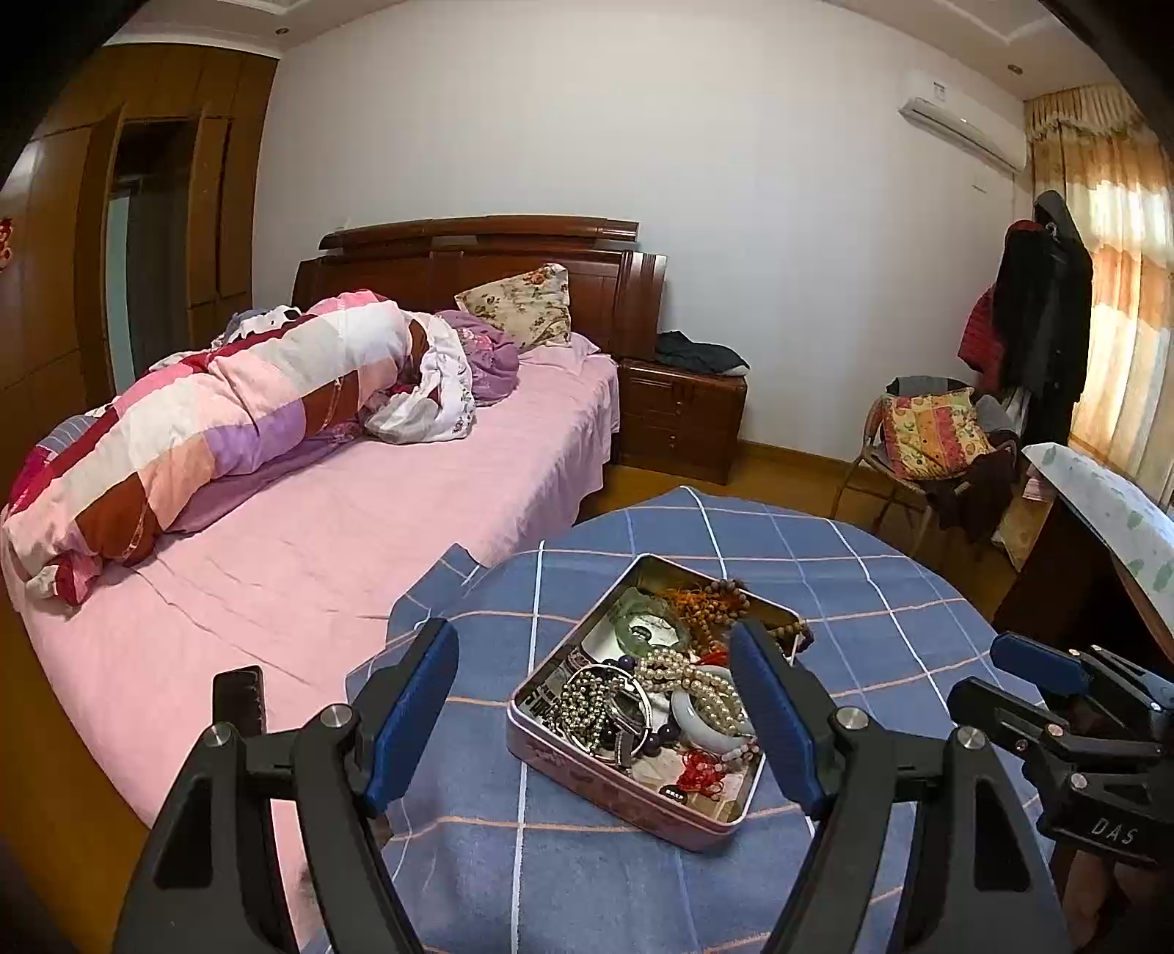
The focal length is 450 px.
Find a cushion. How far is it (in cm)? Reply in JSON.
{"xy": [527, 306], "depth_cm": 168.6}
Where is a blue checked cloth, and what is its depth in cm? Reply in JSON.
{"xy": [499, 862], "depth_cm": 18.4}
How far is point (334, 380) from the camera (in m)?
0.810
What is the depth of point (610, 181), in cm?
171.1
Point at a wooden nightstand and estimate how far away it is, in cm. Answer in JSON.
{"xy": [679, 419], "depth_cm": 184.6}
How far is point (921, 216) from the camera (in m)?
1.439
